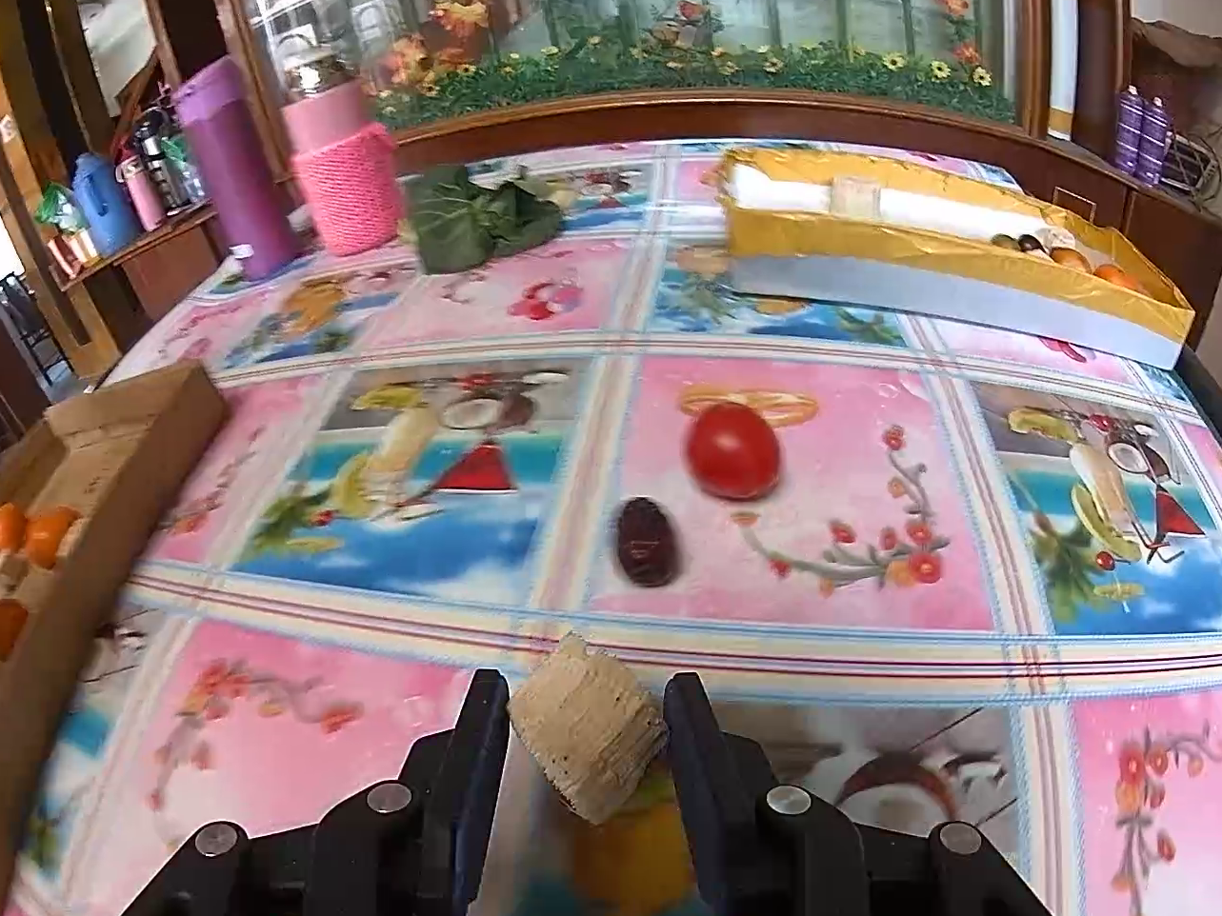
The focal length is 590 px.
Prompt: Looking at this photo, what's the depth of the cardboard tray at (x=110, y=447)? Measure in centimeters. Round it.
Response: about 29 centimeters

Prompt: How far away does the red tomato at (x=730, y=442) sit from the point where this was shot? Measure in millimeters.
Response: about 172 millimeters

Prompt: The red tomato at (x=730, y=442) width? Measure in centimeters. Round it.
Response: about 3 centimeters

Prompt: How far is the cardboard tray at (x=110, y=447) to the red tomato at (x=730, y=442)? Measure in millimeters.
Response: about 372 millimeters

